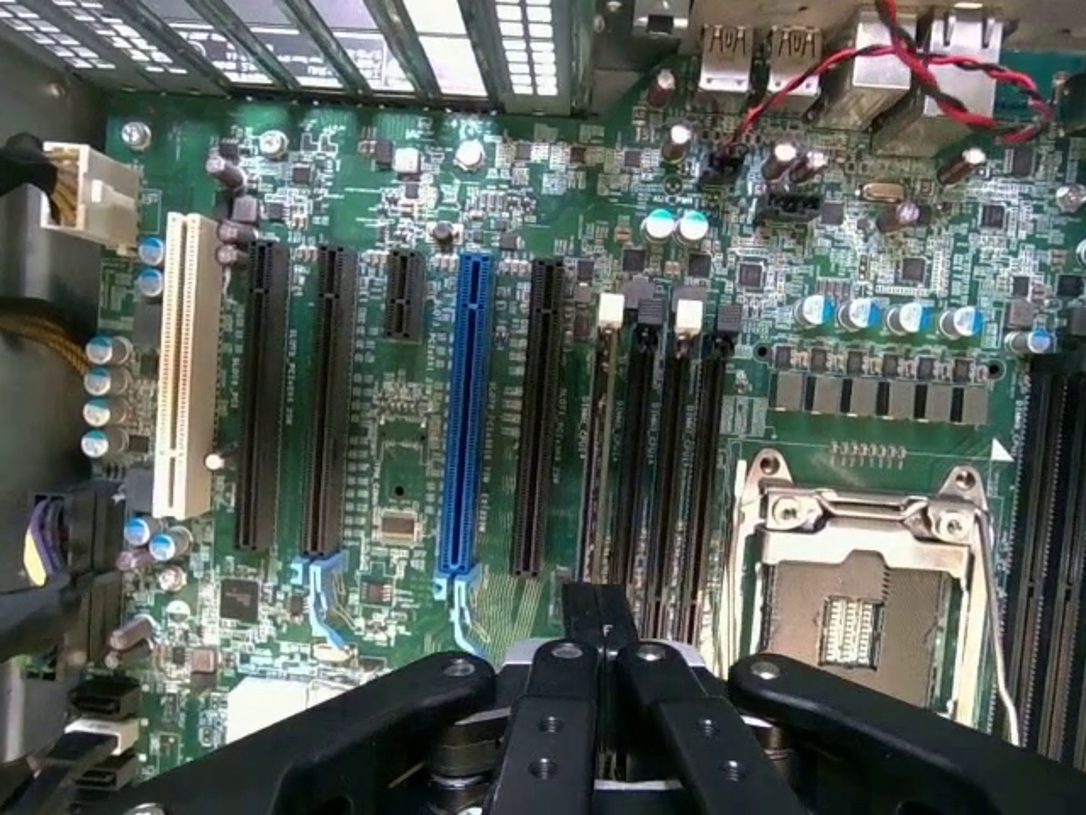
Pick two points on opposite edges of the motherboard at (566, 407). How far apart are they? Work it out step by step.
Physical size ≈ 27.3 cm
Opposite edges: (88, 434), (1026, 383)
Size in the image = √((1026 - 88)² + (434 - 383)²) = 939 px
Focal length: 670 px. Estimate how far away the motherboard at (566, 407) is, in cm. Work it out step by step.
Distance = focal length · physical size / size in the image = 670 · 27.3 / 939 = 19.5 cm
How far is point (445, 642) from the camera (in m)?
0.201
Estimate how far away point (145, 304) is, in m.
0.195
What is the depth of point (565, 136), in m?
0.193
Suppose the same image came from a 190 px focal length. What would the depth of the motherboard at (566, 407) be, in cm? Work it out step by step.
Distance = focal length · physical size / size in the image = 190 · 27.3 / 939 = 5.5 cm
